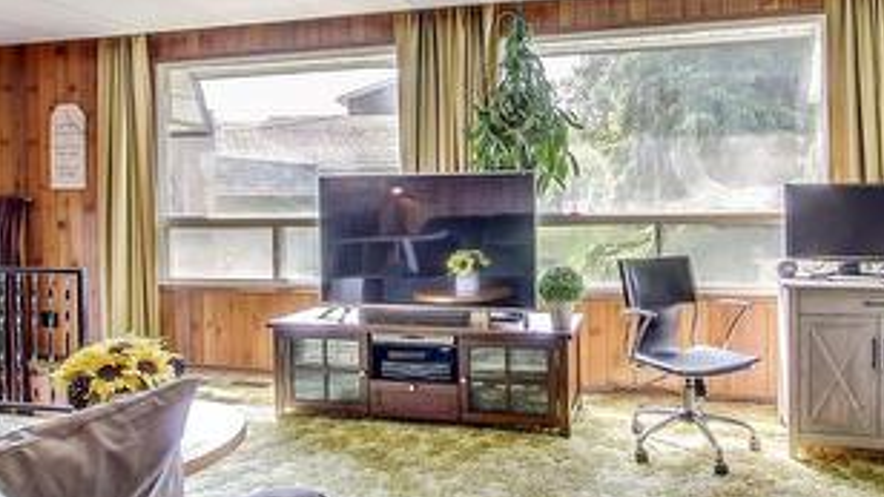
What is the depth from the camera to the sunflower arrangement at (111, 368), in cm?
199.7
